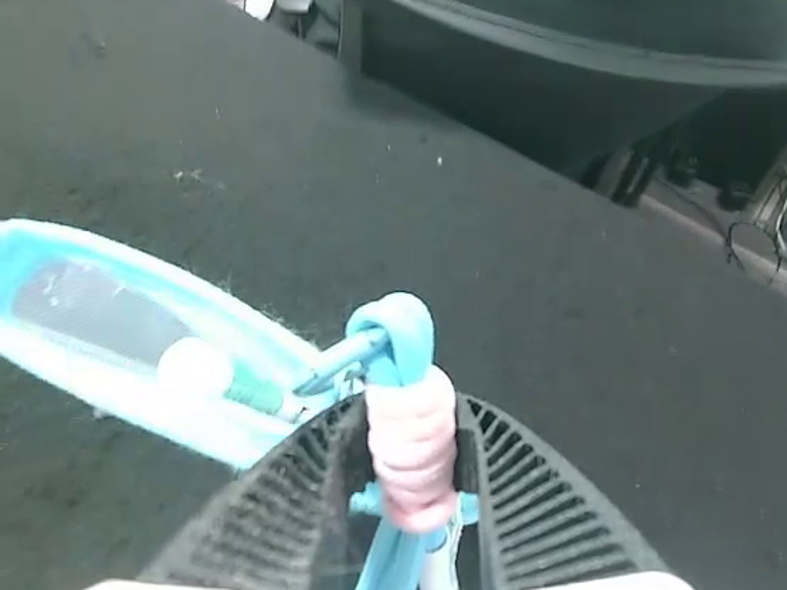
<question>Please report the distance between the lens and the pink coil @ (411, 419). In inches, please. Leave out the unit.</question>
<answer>5</answer>
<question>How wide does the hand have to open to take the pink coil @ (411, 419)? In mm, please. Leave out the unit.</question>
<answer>16</answer>
